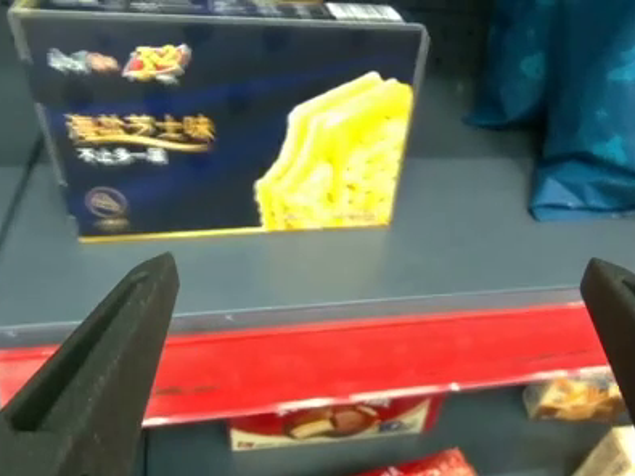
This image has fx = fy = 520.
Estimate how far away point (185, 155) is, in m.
0.245
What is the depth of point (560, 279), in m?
0.279
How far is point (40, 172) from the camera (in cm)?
30.9
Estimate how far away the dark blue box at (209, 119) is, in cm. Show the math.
True size: about 16.8 cm
Edge pixels: (39, 119), (410, 119)
Size in the image = 410 - 39 = 371 px
Depth = focal length * true size / size in the image = 520 * 16.8 / 371 = 23.5 cm
